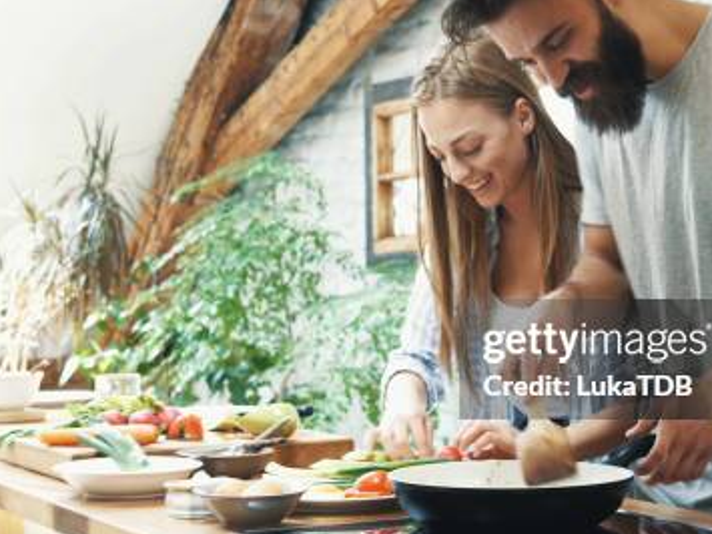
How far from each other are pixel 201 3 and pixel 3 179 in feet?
3.95

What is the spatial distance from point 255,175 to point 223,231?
2.75ft

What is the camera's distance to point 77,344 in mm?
7199

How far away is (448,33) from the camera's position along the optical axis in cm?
245

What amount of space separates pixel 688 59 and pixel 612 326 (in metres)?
0.48

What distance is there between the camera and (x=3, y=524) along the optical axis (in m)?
3.37

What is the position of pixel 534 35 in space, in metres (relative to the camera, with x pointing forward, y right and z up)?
(2.37, 0.25, 0.32)

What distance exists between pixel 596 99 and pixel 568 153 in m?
0.62

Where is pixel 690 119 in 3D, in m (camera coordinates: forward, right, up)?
(2.35, 0.46, 0.20)

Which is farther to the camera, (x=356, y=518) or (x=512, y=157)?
(x=512, y=157)

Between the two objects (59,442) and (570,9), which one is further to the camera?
(59,442)

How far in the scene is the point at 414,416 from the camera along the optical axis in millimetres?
2932

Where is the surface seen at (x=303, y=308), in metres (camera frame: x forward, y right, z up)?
(6.40, -0.19, -0.15)

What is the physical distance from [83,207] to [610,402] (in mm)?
4877

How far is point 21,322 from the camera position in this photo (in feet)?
23.0

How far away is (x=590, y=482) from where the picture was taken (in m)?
2.15

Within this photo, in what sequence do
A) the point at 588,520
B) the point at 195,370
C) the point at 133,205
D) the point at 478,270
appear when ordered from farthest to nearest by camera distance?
the point at 133,205
the point at 195,370
the point at 478,270
the point at 588,520

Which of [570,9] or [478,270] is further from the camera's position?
[478,270]

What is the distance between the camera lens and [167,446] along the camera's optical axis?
3220 millimetres

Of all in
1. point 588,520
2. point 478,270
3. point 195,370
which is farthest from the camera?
point 195,370

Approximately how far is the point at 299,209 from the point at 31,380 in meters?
2.37

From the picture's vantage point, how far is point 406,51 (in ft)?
21.6

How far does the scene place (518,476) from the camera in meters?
2.26
